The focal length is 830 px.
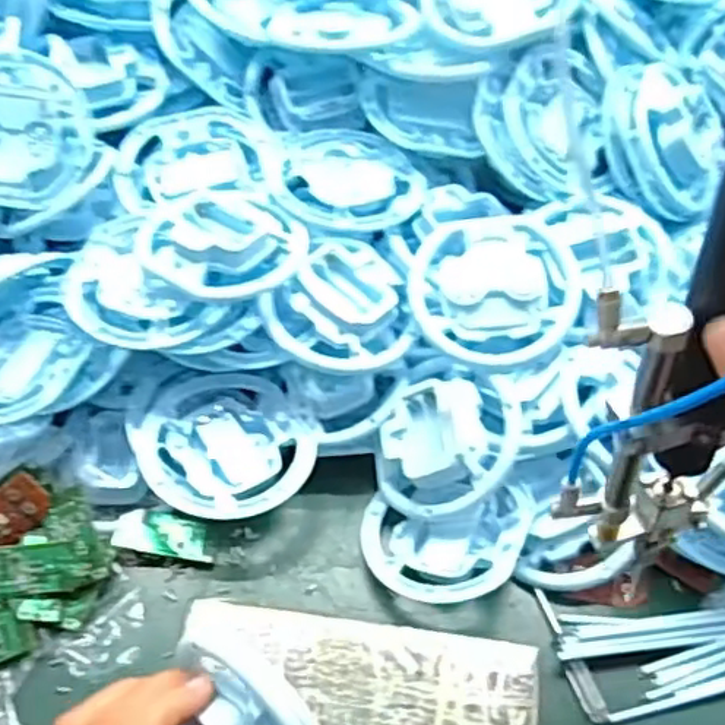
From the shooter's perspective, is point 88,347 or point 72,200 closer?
point 88,347

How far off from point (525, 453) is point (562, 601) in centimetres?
9.7

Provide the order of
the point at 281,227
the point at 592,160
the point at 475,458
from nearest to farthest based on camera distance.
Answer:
the point at 475,458, the point at 281,227, the point at 592,160

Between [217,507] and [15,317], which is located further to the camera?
[15,317]

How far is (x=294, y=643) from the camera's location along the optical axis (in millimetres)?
451

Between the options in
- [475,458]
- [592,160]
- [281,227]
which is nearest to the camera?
[475,458]

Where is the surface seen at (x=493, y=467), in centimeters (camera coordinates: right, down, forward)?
(7.9, 6.3, 49.1)

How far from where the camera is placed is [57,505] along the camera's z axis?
1.669 ft

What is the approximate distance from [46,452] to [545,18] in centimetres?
43.6

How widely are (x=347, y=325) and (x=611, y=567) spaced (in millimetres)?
219

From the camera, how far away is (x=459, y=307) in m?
0.53

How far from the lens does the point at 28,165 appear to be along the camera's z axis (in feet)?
1.91

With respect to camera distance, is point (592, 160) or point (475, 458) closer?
point (475, 458)

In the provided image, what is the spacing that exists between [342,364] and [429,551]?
0.419 feet

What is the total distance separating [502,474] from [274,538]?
159mm

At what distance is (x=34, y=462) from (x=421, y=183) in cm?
31.4

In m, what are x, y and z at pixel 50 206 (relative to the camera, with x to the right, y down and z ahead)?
(-0.209, -0.102, 0.581)

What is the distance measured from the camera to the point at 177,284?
1.687 ft

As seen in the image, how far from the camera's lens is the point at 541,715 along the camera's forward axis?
0.44 metres

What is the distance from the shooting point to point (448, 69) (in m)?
0.59

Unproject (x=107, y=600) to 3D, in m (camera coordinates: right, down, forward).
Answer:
(-0.154, 0.144, 0.493)

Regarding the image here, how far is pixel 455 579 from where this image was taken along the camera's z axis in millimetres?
485

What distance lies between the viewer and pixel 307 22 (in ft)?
1.98
